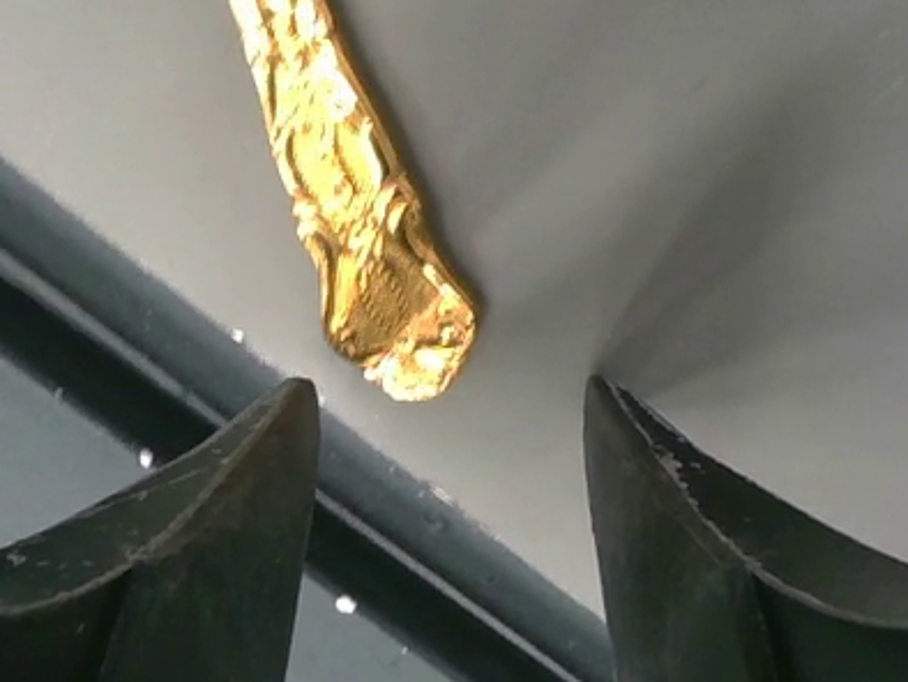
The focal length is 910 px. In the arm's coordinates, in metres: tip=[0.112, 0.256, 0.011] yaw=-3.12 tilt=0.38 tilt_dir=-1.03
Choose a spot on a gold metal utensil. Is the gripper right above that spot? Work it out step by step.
Gold metal utensil: at (392, 302)
Spot straight below the gripper: (452, 379)
Gap right in the image ≈ -0.010 m
Gap up in the image ≈ 0.015 m
Image right, in the arm's axes = (cos(yaw), sin(yaw)) = (cos(-3.12), sin(-3.12)) = (-1.000, -0.022)
Image up, in the arm's axes = (-sin(yaw), cos(yaw)) = (0.022, -1.000)
Move = gap right × image right + gap up × image up = -0.010 × (-1.000, -0.022) + 0.015 × (0.022, -1.000) = (0.010, -0.015) m
Goal = tip + move = (0.112, 0.256) + (0.010, -0.015) = (0.122, 0.241) m
Length of the move = √(0.010² + (-0.015)²) = 0.018 m
Lined up (within 0.02 m)? 0.018 < 0.02, so yes
